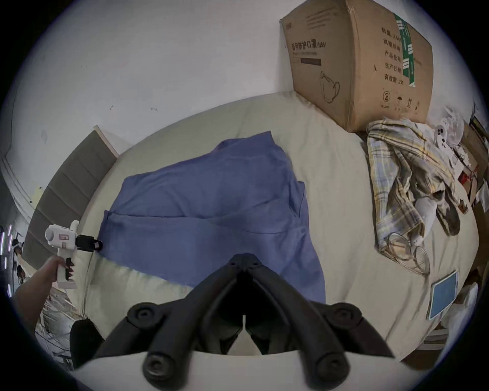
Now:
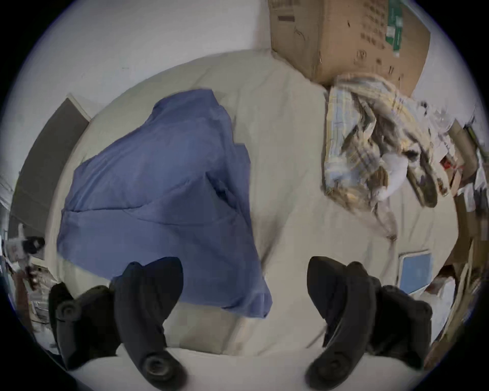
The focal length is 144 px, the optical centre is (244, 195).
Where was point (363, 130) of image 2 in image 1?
[402, 184]
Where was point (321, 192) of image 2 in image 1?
[375, 249]
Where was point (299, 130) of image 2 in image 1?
[352, 192]
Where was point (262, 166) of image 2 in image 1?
[330, 235]
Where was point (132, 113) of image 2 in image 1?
[173, 163]
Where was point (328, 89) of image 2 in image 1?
[363, 139]
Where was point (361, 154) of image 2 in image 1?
[405, 212]
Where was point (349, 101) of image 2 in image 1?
[386, 152]
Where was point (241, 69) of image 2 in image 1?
[278, 120]
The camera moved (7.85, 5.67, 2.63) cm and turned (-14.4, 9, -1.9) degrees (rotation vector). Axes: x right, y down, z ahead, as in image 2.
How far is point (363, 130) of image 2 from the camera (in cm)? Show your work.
In image 1: (402, 184)
Lens distortion: too large to triangulate
Depth by eye ≈ 18.6 cm
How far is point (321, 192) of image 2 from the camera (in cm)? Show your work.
In image 1: (375, 249)
Lens distortion: too large to triangulate
Depth by eye ≈ 18.9 cm
